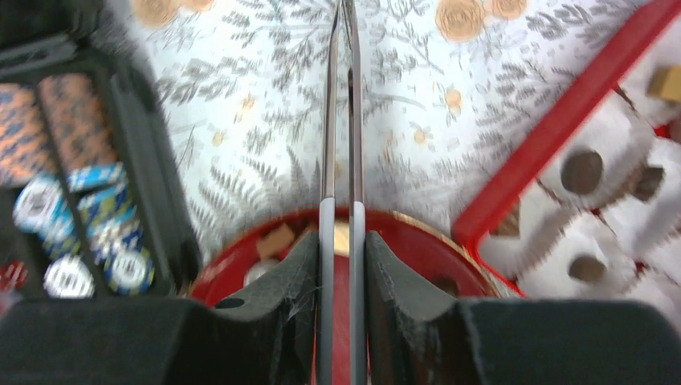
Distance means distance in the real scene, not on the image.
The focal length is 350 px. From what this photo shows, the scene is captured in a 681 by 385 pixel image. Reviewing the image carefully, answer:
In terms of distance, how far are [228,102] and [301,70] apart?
0.071 meters

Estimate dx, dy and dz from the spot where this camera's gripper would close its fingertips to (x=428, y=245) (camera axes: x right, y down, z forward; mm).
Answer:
(75, 24, 154)

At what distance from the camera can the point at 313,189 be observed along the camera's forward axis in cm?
30.9

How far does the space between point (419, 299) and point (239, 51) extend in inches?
11.41

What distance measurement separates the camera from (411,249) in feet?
1.004

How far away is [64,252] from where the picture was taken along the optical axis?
28.1cm

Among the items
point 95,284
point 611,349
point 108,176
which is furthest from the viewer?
point 95,284

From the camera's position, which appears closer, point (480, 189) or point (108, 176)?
point (108, 176)

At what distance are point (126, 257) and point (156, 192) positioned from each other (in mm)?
57

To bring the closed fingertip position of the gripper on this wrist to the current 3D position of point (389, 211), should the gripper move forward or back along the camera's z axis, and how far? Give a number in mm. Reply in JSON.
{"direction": "forward", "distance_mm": 156}

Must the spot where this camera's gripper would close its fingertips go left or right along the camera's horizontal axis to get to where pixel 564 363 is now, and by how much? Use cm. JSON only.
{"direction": "right", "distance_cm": 2.0}

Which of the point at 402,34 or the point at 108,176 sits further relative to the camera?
the point at 402,34

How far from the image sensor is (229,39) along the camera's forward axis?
11.82 inches

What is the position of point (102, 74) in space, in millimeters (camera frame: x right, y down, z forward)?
(-180, -91, 256)

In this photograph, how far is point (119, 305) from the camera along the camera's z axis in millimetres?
34

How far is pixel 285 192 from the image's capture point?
0.311 meters

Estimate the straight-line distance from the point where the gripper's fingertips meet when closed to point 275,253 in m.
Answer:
0.161

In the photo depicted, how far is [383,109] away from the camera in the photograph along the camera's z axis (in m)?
0.298

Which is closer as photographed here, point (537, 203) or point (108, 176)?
point (108, 176)

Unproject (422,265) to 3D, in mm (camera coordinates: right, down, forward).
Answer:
(70, 61, 307)

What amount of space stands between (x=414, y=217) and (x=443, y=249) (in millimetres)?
37

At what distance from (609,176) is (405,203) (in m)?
0.162

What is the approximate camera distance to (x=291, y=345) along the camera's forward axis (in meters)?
0.077

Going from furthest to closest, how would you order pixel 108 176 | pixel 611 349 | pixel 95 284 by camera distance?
pixel 95 284, pixel 108 176, pixel 611 349

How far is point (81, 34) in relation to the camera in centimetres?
25.3

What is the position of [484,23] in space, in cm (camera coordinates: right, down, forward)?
(11.7, -14.3, 28.5)

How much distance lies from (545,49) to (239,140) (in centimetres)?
27.0
